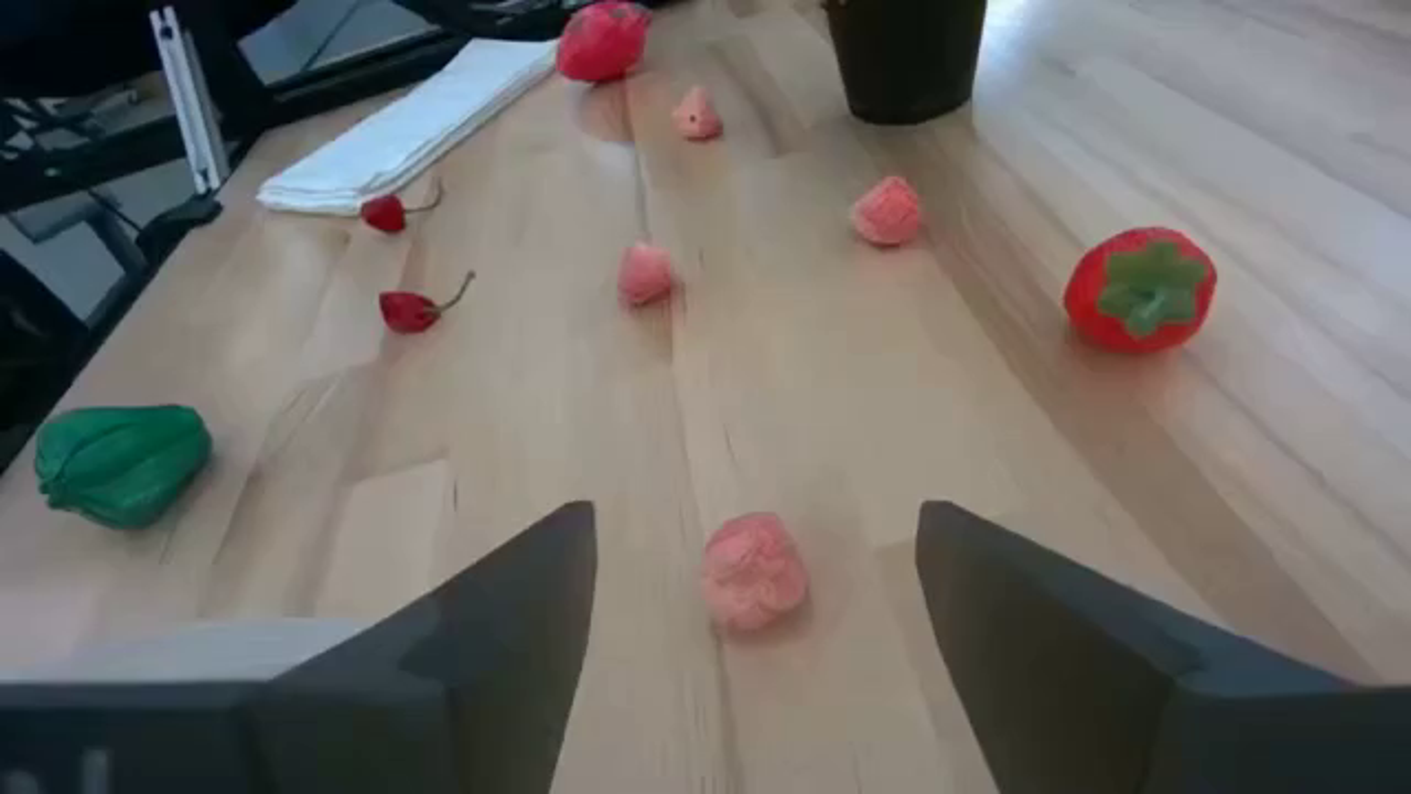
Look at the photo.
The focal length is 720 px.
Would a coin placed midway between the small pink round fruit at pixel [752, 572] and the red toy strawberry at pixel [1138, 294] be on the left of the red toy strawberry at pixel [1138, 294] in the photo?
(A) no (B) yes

(B) yes

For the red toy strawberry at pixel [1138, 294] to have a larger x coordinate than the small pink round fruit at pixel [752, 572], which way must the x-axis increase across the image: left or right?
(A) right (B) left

(A) right

